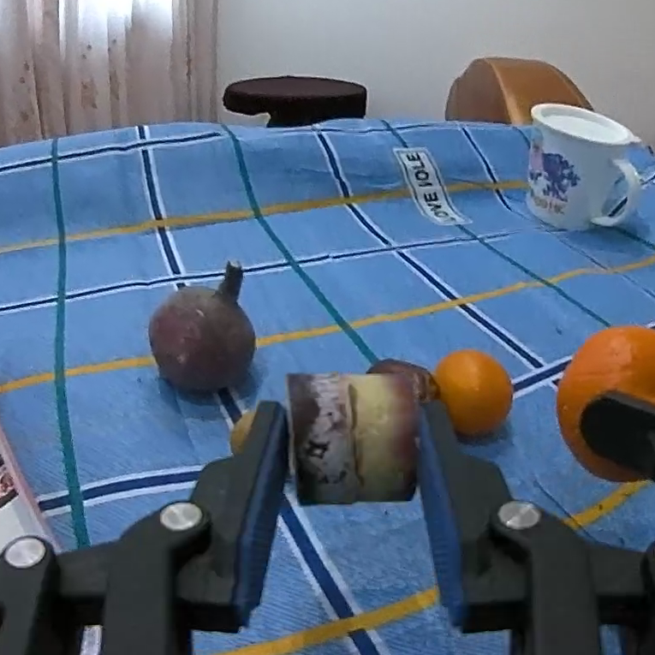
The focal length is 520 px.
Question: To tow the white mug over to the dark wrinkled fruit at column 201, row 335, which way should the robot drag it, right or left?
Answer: left

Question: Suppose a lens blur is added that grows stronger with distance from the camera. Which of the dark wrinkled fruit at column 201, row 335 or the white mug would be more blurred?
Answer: the white mug

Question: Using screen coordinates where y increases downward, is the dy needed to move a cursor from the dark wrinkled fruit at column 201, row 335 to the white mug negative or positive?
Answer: negative

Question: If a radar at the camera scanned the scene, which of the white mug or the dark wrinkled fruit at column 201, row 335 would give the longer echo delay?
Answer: the white mug

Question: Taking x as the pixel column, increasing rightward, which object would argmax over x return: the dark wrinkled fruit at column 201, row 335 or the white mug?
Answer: the white mug

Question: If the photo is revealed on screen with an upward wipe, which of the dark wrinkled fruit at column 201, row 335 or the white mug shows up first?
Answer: the dark wrinkled fruit

